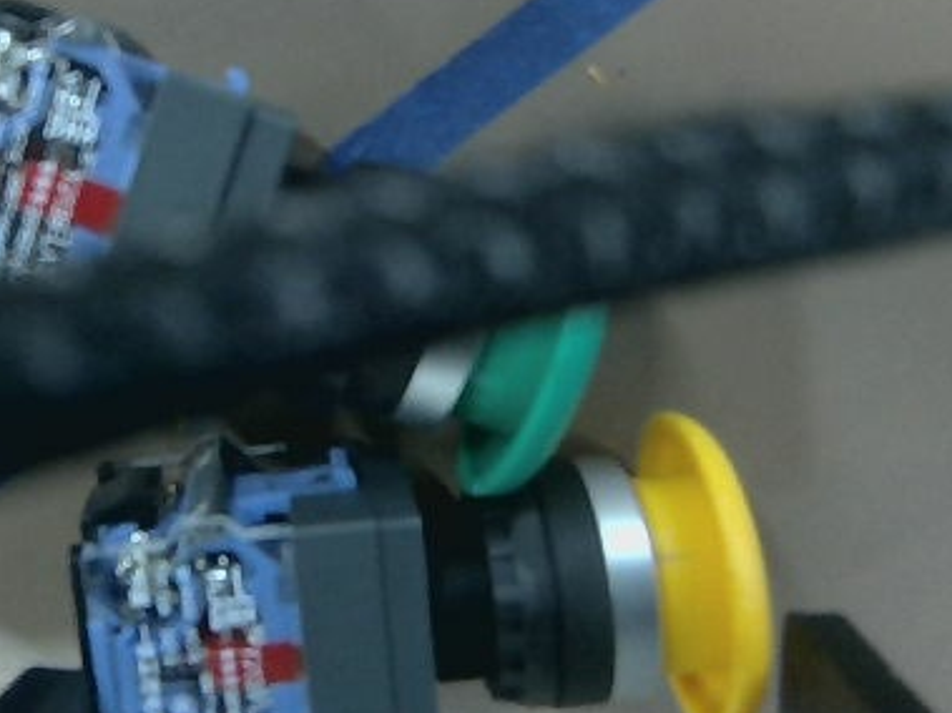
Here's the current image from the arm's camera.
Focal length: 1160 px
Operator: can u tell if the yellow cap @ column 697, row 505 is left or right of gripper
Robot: Right.
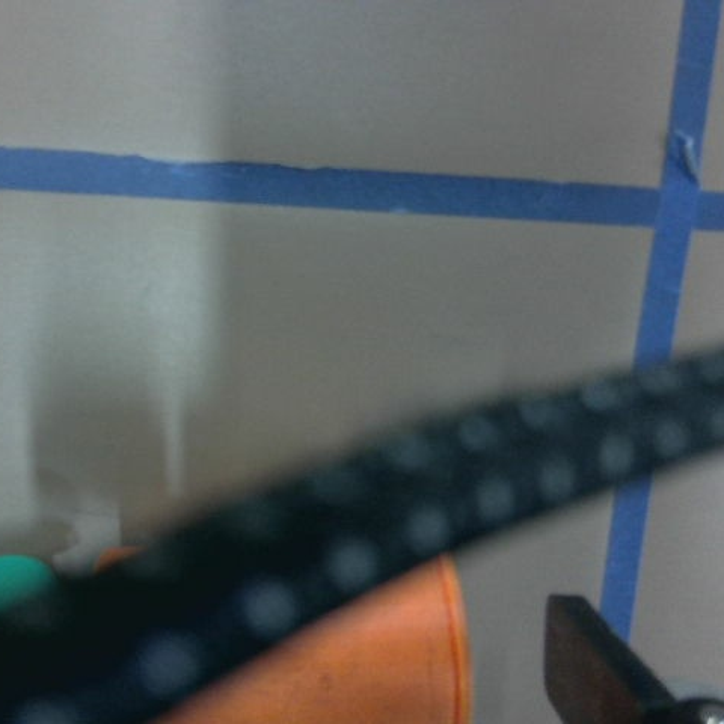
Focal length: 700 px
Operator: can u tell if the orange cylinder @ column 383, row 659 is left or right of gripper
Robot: Right.
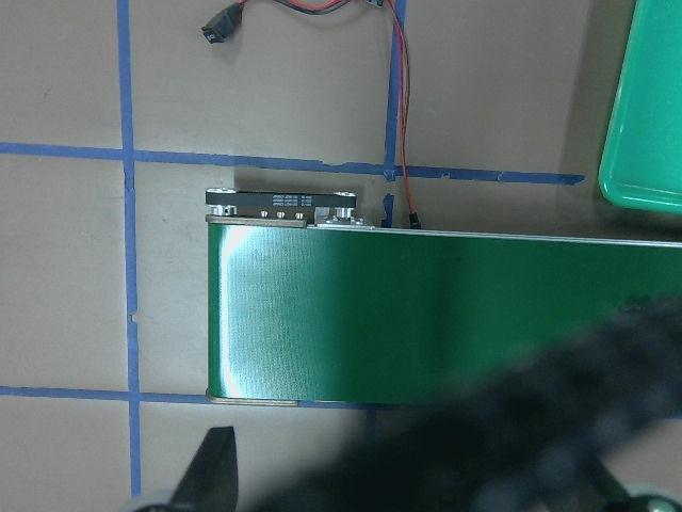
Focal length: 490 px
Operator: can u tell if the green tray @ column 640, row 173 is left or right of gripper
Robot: Right.
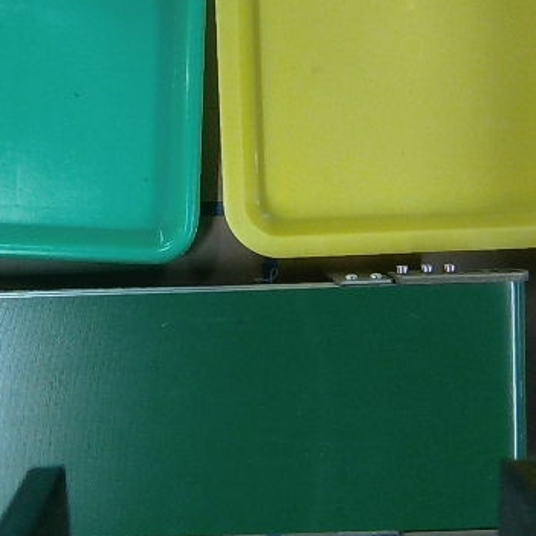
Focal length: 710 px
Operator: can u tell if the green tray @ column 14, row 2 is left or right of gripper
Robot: Left.
